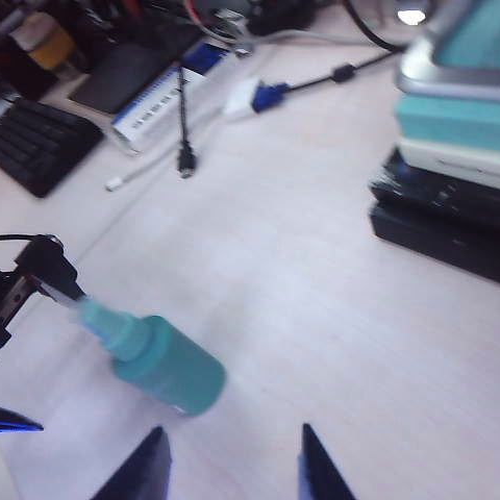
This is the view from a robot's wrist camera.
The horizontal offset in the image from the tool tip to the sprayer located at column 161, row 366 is 6.9 cm left.
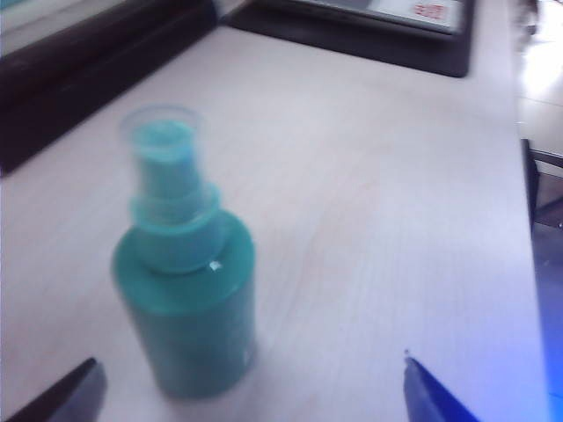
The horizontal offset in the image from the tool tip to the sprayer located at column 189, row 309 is 2.0 cm left.
